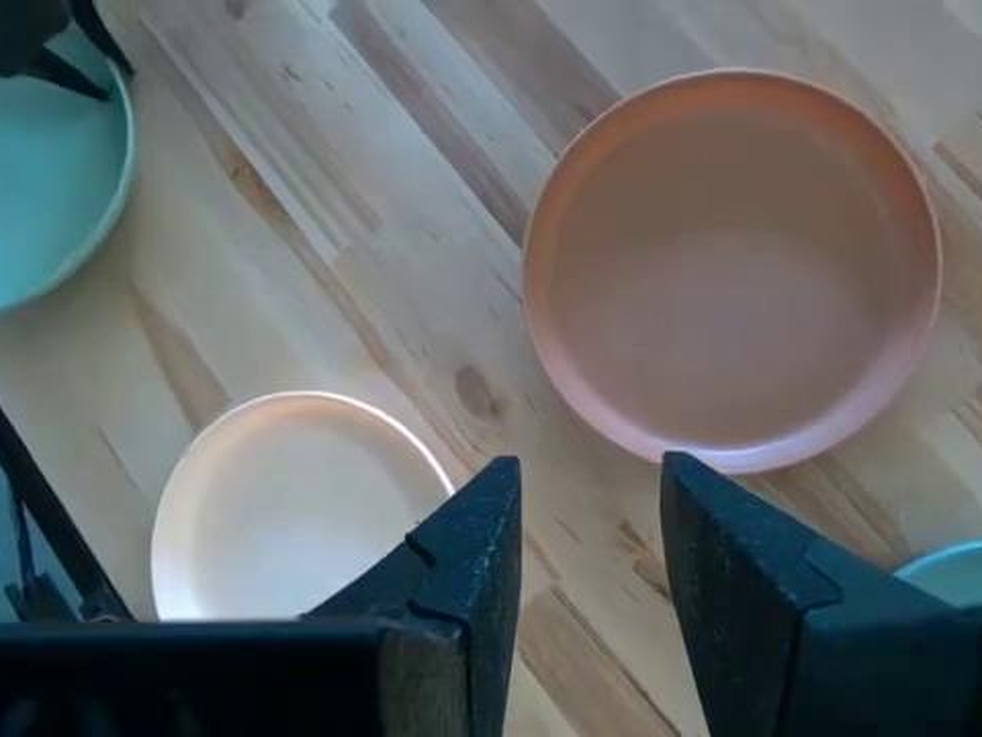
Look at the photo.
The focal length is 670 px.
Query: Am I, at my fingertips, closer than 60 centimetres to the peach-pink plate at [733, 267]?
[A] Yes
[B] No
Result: A
